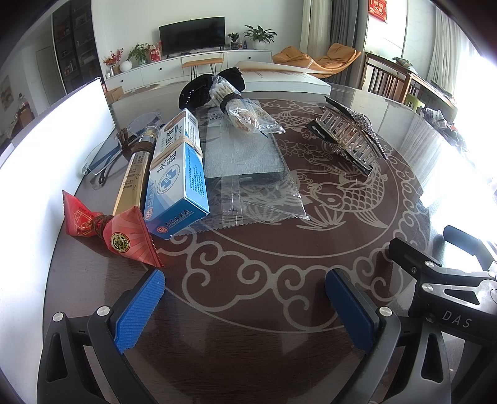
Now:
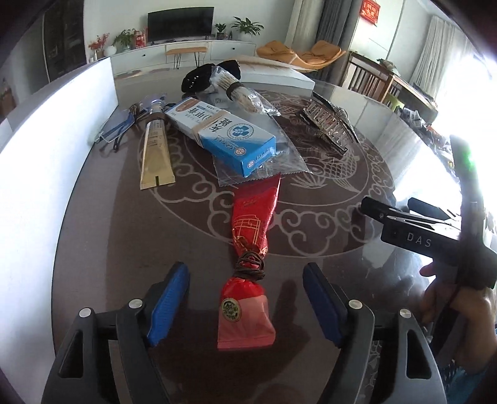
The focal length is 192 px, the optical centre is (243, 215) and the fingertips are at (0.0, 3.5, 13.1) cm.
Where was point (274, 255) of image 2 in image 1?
[264, 332]
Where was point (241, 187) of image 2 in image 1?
[229, 235]
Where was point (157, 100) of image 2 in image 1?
[150, 123]
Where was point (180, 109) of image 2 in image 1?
[166, 128]
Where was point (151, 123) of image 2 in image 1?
[135, 155]
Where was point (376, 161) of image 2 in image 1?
[407, 178]
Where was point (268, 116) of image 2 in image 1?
[264, 135]
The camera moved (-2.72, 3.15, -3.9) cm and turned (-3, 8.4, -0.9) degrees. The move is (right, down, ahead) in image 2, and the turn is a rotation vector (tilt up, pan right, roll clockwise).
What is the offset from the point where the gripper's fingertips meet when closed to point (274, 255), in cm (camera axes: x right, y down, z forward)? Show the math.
Match in image 1: (264, 332)
Lens distortion: too large to triangulate
Depth by eye: about 13.7 cm
Right of the camera = (x - centre x) * depth / focal length = (274 - 243) * 13.7 / 192 = 2.2 cm
Down from the camera = (y - centre y) * depth / focal length = (255 - 215) * 13.7 / 192 = 2.9 cm
Offset = (right, down, depth) - fingertips = (2.2, 2.9, 13.7) - (0.0, 3.5, 13.1) = (2.2, -0.6, 0.6) cm
Between the fingers? maybe
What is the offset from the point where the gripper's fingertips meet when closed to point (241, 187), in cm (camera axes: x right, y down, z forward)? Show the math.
Match in image 1: (229, 235)
Lens distortion: small
Without the rotation = (229, 235) rotated by (3, -8.4, 0.9) degrees = (200, 225)
Shift in x = 200 - 241 = -41 px
Pixels from centre = 200 - 243 = -43 px
Depth = (focal length * move right - pixels from centre * move ahead) / shift = (192 * (-2.72) - (-43) * (-3.9)) / (-41) = (-522.24 - 167.7) / (-41) = -689.94 / (-41) = 16.8 cm
Right of the camera = (x - centre x) * depth / focal length = (241 - 243) * 16.8 / 192 = -0.2 cm
Down from the camera = (y - centre y) * depth / focal length = (187 - 215) * 16.8 / 192 = -2.5 cm
Offset = (right, down, depth) - fingertips = (-0.2, -2.5, 16.8) - (0.0, 3.5, 13.1) = (-0.2, -6.0, 3.7) cm
Between the fingers? no
